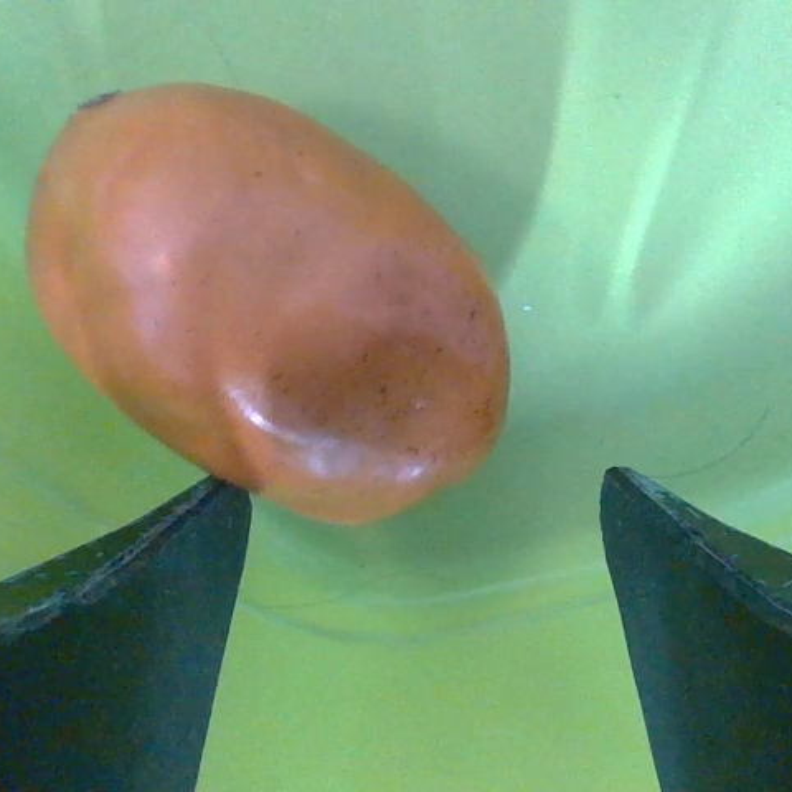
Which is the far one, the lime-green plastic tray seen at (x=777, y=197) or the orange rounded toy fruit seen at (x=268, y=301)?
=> lime-green plastic tray
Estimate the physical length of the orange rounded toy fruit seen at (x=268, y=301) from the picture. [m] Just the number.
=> 0.085
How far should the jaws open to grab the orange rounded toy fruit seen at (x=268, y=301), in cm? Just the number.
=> 5.8
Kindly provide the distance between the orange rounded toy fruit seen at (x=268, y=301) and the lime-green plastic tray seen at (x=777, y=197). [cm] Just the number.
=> 11.0
